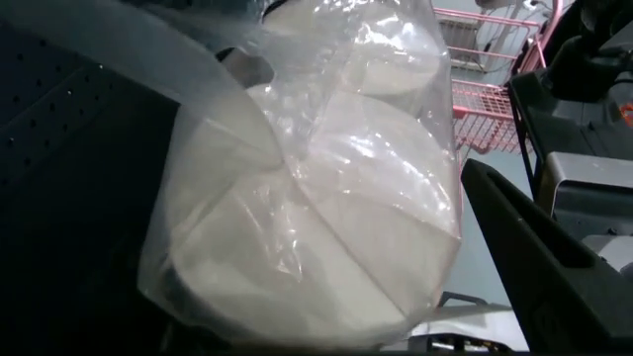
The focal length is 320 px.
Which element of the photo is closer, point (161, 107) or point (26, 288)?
point (26, 288)

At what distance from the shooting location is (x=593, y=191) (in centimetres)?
40.9

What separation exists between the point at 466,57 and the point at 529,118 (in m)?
2.127

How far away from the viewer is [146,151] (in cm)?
35.0

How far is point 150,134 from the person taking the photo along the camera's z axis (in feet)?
1.195

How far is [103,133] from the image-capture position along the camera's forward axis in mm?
352

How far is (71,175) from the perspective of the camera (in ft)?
1.020

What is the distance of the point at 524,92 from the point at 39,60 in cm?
65.3

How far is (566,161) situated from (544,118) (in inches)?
3.91

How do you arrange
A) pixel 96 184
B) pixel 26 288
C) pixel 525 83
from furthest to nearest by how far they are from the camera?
pixel 525 83 → pixel 96 184 → pixel 26 288

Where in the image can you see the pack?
[316,198]

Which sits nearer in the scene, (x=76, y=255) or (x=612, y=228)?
(x=76, y=255)

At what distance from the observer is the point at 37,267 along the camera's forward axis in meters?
0.257

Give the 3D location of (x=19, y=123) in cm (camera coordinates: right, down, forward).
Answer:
(-26.5, -5.4, 28.8)

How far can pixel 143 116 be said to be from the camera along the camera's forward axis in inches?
14.85

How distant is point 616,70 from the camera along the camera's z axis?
18.91 inches

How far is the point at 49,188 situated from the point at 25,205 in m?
0.023

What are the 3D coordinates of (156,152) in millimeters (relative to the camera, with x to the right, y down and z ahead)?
(-172, -33, 350)

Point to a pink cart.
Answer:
(491, 84)
